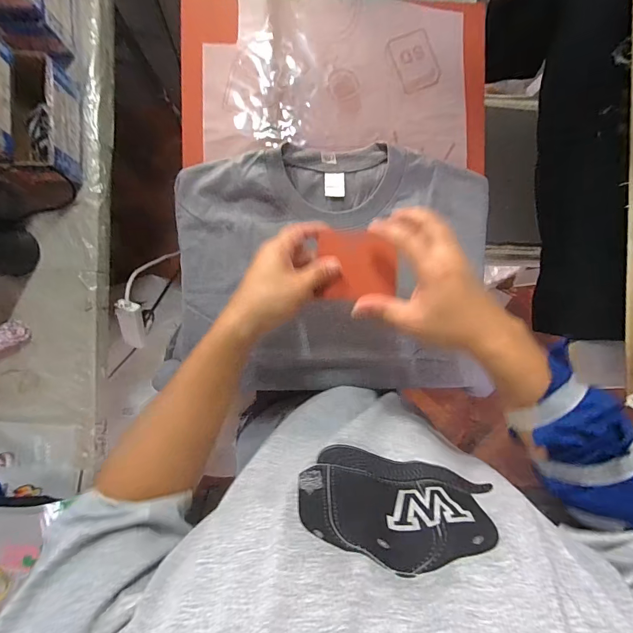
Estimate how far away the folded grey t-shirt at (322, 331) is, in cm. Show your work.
Edges: (181, 269), (483, 269)
True size ≈ 39.1 cm
Size in the image = 483 − 181 = 302 px
Focal length ≈ 360 px
Depth = focal length × true size / size in the image = 360 × 39.1 / 302 = 46.6 cm
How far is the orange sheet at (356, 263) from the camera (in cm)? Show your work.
Edges: (317, 256), (397, 256)
True size ≈ 8.7 cm
Size in the image = 397 − 317 = 80 px
Depth = focal length × true size / size in the image = 360 × 8.7 / 80 = 39.1 cm
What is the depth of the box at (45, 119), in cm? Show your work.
Edges: (44, 54), (30, 166)
True size ≈ 17.0 cm
Size in the image = √((44 − 30)² + (166 − 54)²) = 113 px
Depth = focal length × true size / size in the image = 360 × 17.0 / 113 = 54.2 cm
